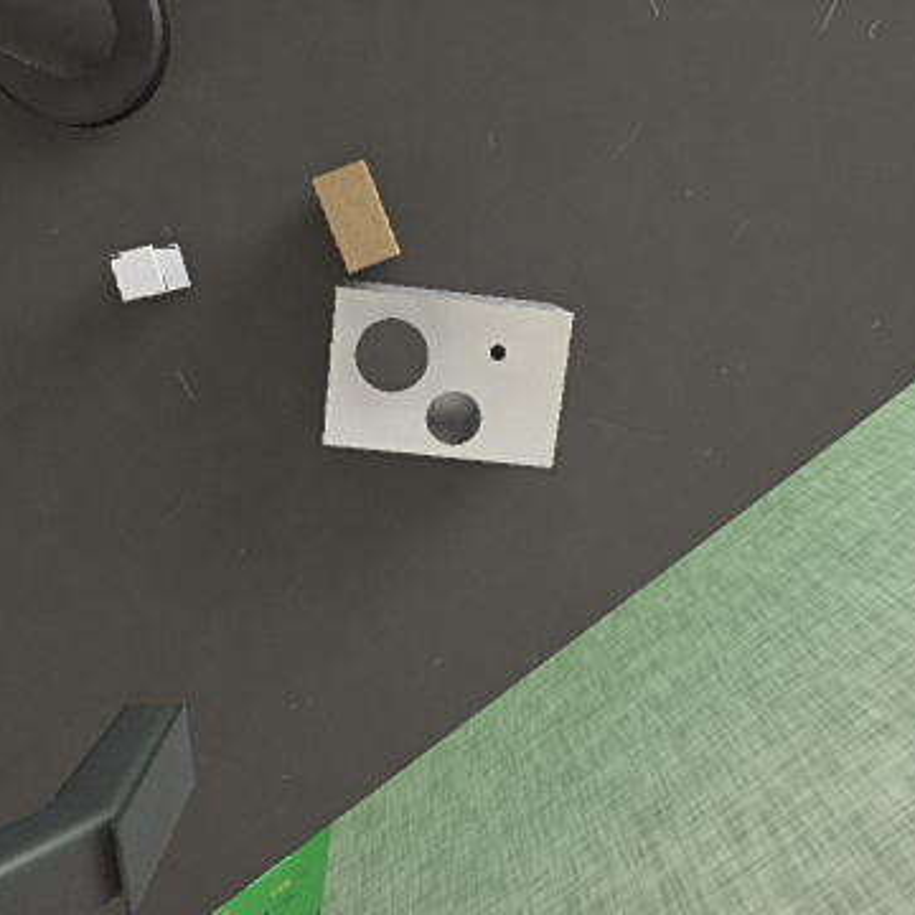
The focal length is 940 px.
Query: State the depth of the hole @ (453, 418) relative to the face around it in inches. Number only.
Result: 2.0
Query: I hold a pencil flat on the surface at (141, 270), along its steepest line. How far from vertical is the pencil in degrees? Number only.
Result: 89
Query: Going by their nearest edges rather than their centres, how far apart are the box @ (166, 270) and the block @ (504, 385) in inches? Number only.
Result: 3.2
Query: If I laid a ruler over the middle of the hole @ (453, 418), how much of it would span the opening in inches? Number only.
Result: 1.0
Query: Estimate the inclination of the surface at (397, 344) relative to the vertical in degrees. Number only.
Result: 90
